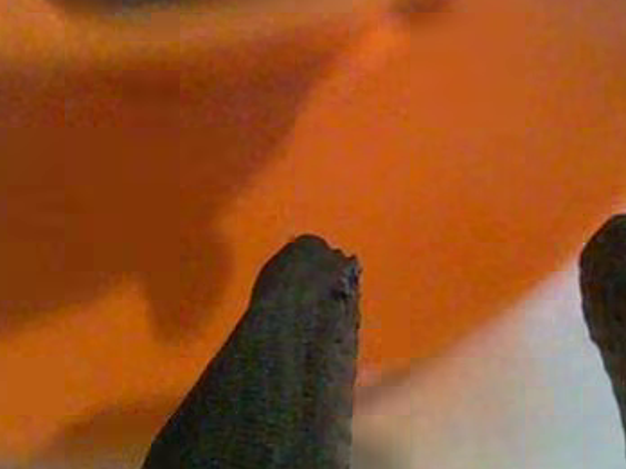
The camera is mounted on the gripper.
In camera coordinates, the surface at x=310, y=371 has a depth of 7 cm.
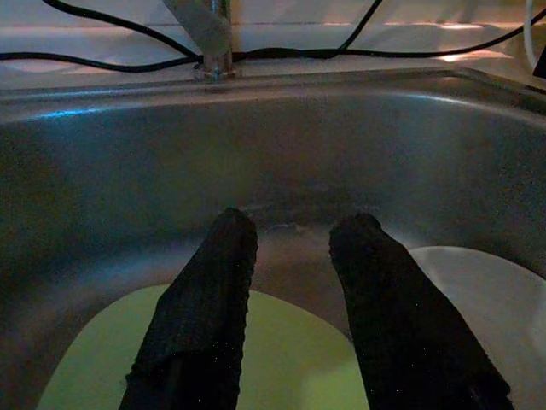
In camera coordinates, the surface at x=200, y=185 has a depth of 32 cm.
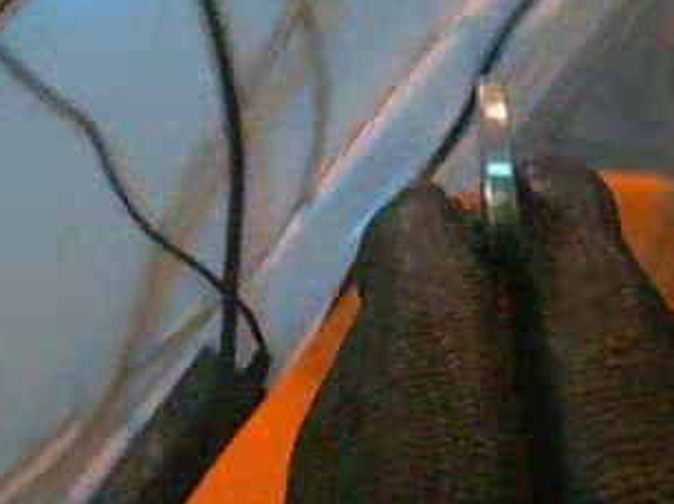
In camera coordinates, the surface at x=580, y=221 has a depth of 8 cm.
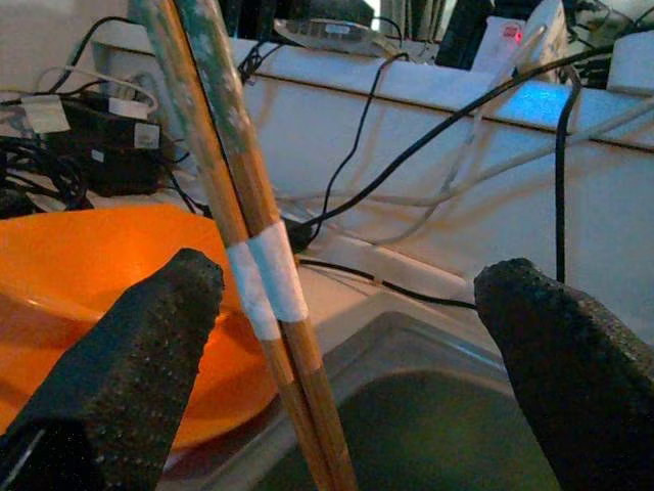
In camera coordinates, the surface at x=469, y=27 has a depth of 44 cm.
